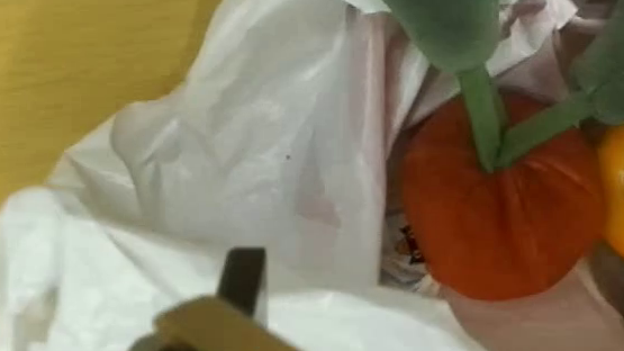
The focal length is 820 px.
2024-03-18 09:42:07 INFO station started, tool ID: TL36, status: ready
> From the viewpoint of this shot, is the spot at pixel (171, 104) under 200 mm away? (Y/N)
N
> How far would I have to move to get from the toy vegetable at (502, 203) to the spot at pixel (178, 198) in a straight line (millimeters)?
around 138 mm
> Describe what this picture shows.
A white plastic bag lies on a yellowish wooden surface, with a round red-orange soft object with green leafy parts beside it and part of a gripper at the bottom.
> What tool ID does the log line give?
The tool ID is TL36.
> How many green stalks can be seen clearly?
Two stalks
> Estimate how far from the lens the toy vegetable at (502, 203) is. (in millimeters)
around 310 mm
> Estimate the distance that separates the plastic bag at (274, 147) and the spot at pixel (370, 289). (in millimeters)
around 116 mm
